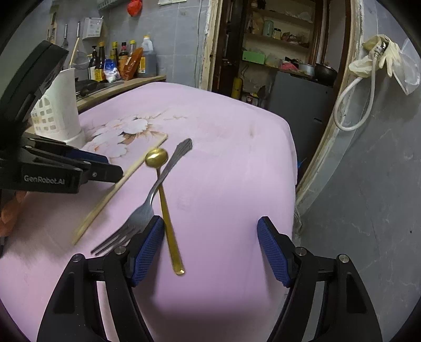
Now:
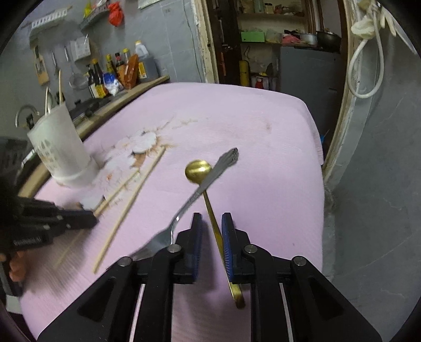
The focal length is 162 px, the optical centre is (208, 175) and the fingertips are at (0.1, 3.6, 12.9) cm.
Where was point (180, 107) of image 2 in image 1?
[174, 104]
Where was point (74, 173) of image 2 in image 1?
[63, 139]
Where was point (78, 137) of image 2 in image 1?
[76, 106]
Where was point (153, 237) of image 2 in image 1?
[131, 214]
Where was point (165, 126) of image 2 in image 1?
[157, 116]
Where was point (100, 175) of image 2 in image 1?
[87, 146]
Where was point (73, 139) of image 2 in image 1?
[72, 106]
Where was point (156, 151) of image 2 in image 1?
[146, 135]
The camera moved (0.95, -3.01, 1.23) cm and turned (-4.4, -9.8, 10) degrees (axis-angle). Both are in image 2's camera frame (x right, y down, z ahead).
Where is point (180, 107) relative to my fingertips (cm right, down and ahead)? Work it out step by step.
In image 1: (174, 104)
Lens distortion: too large to triangulate
Estimated depth ≈ 31.4 cm
Right of the camera ≈ -5.9 cm
Down from the camera ≈ -14.1 cm
Offset = (right, down, depth) − fingertips = (-5.9, -14.1, 31.4) − (0.1, 3.6, 12.9) = (-6.0, -17.7, 18.5) cm
Between the fingers? no
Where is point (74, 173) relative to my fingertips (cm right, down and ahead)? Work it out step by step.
In image 1: (63, 139)
Lens distortion: too large to triangulate
Estimated depth ≈ 19.1 cm
Right of the camera ≈ -21.1 cm
Down from the camera ≈ -0.4 cm
Offset = (right, down, depth) − fingertips = (-21.1, -0.4, 19.1) − (0.1, 3.6, 12.9) = (-21.2, -4.0, 6.2) cm
Between the fingers? no
